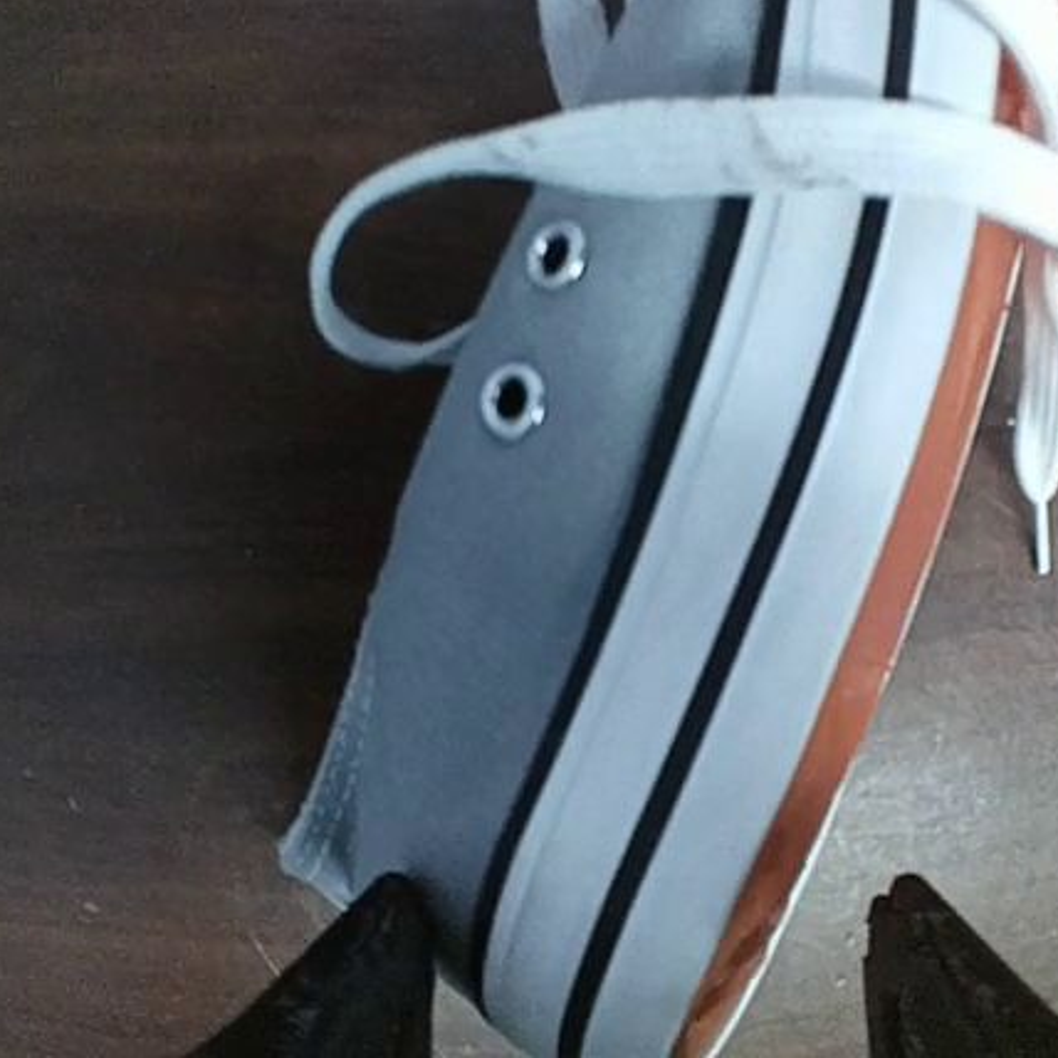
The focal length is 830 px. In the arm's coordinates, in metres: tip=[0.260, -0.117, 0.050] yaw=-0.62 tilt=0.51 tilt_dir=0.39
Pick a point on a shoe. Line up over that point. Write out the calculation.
Shoe: pixel (572, 616)
Where the gripper would land: (650, 922)
Offset right in the image ≈ -0.012 m
Offset up in the image ≈ 0.042 m
Image right, in the arm's axes = (cos(yaw), sin(yaw)) = (cos(-0.62), sin(-0.62)) = (0.814, -0.581)
Image up, in the arm's axes = (-sin(yaw), cos(yaw)) = (0.581, 0.814)
Move = offset right · image right + offset up · image up = -0.012 · (0.814, -0.581) + 0.042 · (0.581, 0.814) = (0.015, 0.041) m
Target = tip + move = (0.260, -0.117) + (0.015, 0.041) = (0.275, -0.076) m
Length of the move = √(0.015² + 0.041²) = 0.044 m
Lined up before the move (within 0.02 m)? 0.044 ≥ 0.02, so no
